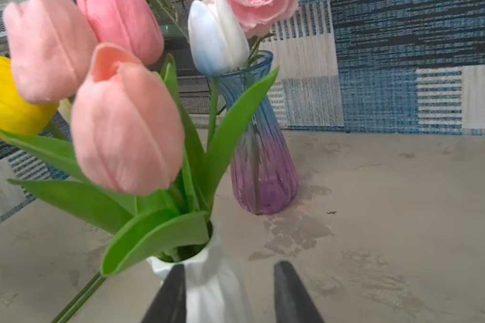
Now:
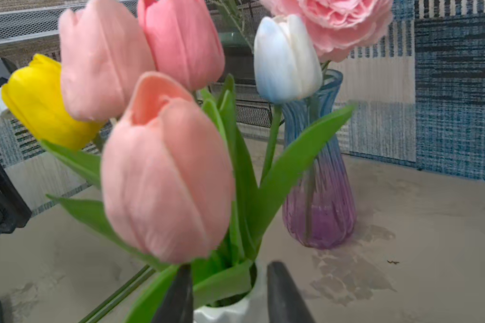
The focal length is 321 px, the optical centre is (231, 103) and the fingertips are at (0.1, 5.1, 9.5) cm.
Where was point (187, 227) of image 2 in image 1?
[150, 158]
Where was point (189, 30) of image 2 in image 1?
[128, 14]
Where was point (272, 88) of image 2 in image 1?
[208, 61]
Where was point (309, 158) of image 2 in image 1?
[247, 120]
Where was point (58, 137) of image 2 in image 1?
[12, 126]
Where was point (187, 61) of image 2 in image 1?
[130, 42]
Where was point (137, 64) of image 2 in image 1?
[84, 48]
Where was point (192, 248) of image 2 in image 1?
[154, 178]
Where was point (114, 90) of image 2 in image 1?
[67, 71]
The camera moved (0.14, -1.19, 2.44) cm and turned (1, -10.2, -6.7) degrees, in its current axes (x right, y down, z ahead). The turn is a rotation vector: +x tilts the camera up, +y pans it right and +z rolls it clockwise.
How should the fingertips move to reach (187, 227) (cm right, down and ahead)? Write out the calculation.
Match in image 1: (150, 158)
Lens distortion: small
With the camera's turn undone = (150, 158) rotated by (-1, 10.2, 6.7) degrees = (203, 156)
Disparity in y = 156 - 227 = -71 px
Pixels from centre = 156 - 103 = 53 px
Depth = (focal length * move down - pixels from centre * move ahead) / disparity = (321 * (-1.19) - 53 * 2.44) / (-71) = (-381.99 - 129.32) / (-71) = -511.31 / (-71) = 7.2 cm
Right of the camera ~ -1.0 cm
Down from the camera ~ 2.6 cm
From the fingertips = (right, down, depth) - fingertips = (-1.0, 2.6, 7.2) - (0.1, 5.1, 9.5) = (-1.1, -2.5, -2.3) cm
Between the fingers? no
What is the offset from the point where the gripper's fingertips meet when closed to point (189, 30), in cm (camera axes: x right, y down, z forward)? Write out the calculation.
Match in image 1: (128, 14)
Lens distortion: small, but non-square pixels can throw off triangulation
Depth ~ 13.1 cm
Right of the camera ~ -1.7 cm
Down from the camera ~ -2.8 cm
From the fingertips = (right, down, depth) - fingertips = (-1.7, -2.8, 13.1) - (0.1, 5.1, 9.5) = (-1.8, -7.9, 3.6) cm
Between the fingers? no
